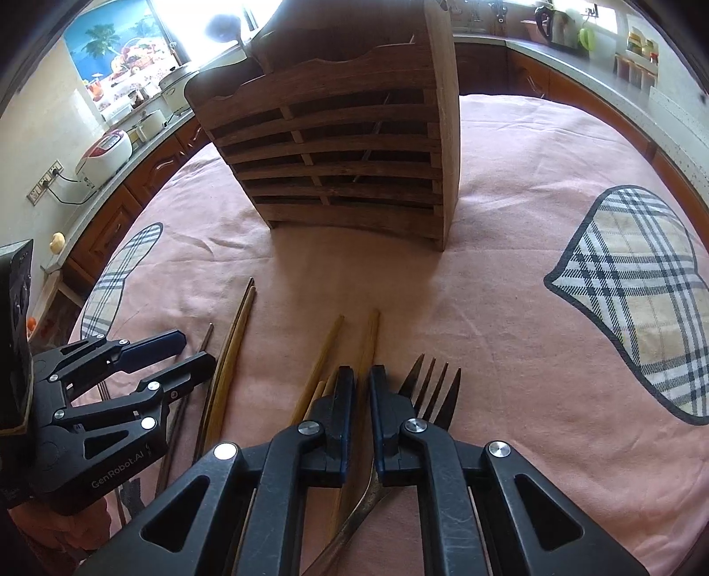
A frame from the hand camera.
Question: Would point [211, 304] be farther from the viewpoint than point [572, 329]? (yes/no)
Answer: yes

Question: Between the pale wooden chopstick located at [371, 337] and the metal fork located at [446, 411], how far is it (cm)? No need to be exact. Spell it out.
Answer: five centimetres

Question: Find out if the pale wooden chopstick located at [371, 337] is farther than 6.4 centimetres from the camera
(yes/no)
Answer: yes

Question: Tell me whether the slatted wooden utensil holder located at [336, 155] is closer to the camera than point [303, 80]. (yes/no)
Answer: no

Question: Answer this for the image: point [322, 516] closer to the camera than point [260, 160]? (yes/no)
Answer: yes

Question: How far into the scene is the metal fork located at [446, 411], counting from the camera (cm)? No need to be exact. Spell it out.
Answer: ten centimetres

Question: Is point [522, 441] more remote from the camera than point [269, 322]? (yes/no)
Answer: no

